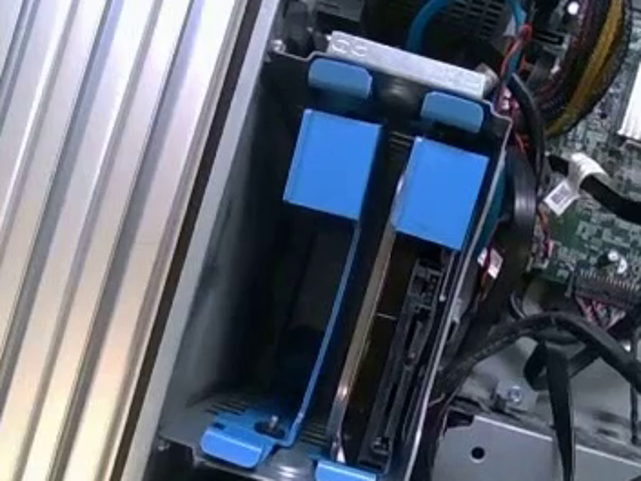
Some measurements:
Q: Range to point (26,451)?
Options: 352 mm | 681 mm
A: 352 mm
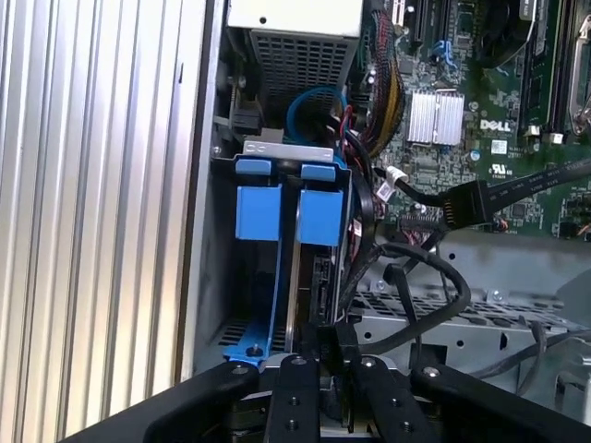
Q: Range to point (385,112)?
Options: 427 mm | 241 mm | 758 mm | 1345 mm
A: 241 mm
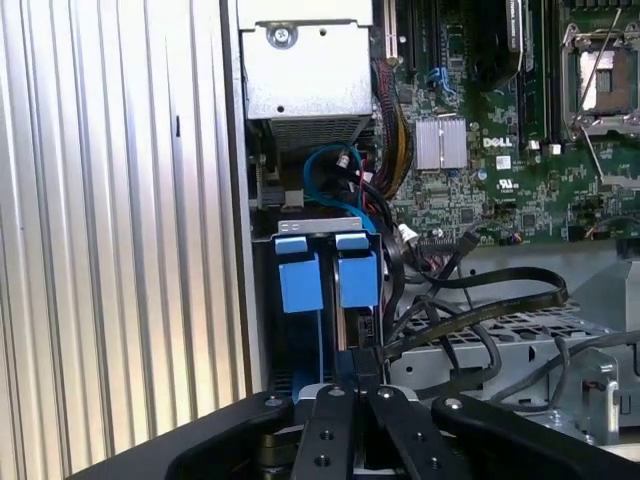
Q: Range to point (166,404)?
Options: 361 mm | 187 mm | 695 mm
A: 361 mm
